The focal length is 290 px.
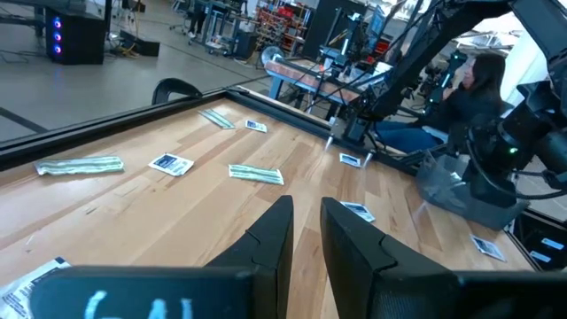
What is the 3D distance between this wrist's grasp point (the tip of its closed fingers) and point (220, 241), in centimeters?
23.7

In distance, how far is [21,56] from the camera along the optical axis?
3.065 metres

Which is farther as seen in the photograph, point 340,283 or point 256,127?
point 256,127

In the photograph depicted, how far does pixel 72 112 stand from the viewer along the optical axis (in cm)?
237.3

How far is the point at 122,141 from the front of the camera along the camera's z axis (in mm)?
434

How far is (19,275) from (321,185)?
40.8cm

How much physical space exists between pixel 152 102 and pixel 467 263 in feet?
2.257

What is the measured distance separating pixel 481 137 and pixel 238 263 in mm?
529

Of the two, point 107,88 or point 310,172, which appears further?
point 107,88

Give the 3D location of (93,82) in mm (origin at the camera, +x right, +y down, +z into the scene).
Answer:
(-2059, -850, 3040)

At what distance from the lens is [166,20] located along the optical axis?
486.9 cm

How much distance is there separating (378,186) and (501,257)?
246mm

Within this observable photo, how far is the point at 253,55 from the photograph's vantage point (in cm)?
472.5

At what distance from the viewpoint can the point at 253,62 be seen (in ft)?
15.453

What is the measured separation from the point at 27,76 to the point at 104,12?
4.503 feet

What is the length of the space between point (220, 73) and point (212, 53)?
63.8 cm

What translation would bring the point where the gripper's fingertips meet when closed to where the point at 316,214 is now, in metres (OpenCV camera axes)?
(0.036, 0.060, 0.322)

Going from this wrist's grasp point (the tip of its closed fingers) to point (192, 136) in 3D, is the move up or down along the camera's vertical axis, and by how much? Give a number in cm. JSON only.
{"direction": "up", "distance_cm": 6.7}

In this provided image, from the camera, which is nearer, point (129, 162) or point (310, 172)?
point (129, 162)

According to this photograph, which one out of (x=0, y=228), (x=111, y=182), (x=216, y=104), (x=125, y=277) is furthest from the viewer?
(x=216, y=104)

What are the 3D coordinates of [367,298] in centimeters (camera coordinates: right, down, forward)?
(1.9, 3.1, 6.5)

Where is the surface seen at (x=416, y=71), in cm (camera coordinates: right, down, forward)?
(28.0, -19.4, 60.9)

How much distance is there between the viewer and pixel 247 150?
1.802 ft

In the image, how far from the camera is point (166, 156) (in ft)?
1.429

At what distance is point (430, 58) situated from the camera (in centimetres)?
58.4

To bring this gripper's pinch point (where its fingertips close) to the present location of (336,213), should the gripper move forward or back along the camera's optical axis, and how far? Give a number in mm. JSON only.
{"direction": "back", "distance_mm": 19}

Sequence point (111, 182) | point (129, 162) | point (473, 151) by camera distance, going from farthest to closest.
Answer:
point (473, 151) > point (129, 162) > point (111, 182)
